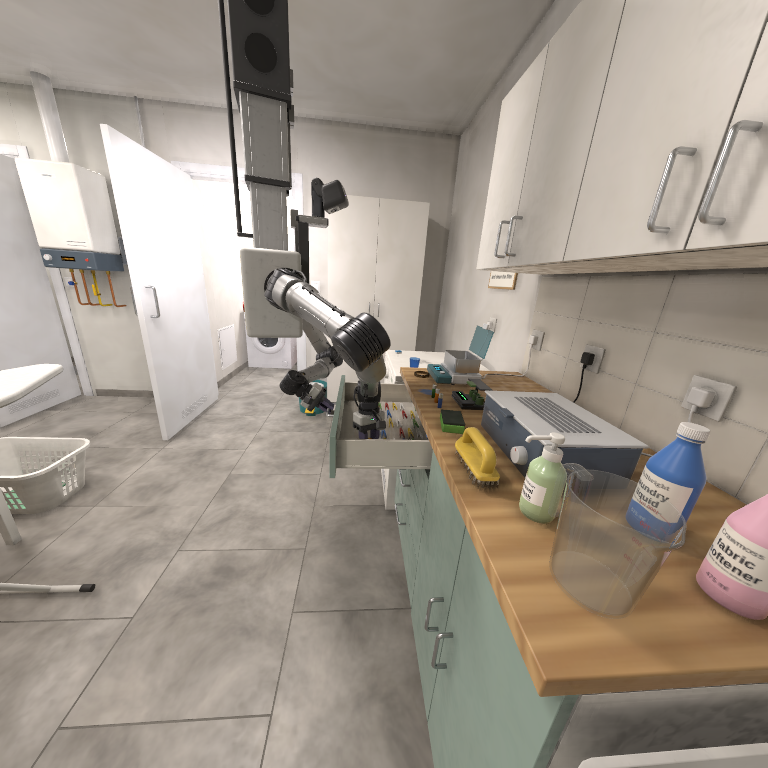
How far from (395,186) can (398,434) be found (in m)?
2.438

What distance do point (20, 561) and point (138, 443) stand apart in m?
1.029

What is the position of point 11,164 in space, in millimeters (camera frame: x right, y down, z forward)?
(-2926, -1724, 2338)

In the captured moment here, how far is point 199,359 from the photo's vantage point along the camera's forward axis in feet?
8.952

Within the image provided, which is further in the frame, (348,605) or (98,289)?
(98,289)

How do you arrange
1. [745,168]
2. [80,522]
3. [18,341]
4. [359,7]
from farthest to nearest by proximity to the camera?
[18,341]
[80,522]
[359,7]
[745,168]

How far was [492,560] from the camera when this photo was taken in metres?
0.445

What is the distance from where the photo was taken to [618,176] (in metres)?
0.598

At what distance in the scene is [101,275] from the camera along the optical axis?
8.800 feet

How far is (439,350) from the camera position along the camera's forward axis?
2.961m

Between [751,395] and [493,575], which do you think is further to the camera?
[751,395]

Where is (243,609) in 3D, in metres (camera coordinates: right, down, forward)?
(-0.566, 0.909, 1.200)

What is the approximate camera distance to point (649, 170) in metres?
0.533

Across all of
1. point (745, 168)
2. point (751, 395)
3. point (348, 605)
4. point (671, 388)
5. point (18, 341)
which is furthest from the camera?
point (18, 341)

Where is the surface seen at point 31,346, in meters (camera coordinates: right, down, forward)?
(-2.995, -0.319, 2.529)

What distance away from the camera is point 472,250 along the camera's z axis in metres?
2.180

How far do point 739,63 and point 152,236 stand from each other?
2723mm

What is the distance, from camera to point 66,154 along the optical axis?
2268 mm

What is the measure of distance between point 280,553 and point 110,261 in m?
2.816

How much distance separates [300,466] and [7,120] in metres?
3.487

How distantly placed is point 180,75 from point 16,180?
1.670m

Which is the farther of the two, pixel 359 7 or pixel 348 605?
pixel 359 7

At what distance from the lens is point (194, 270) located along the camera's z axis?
8.507 feet
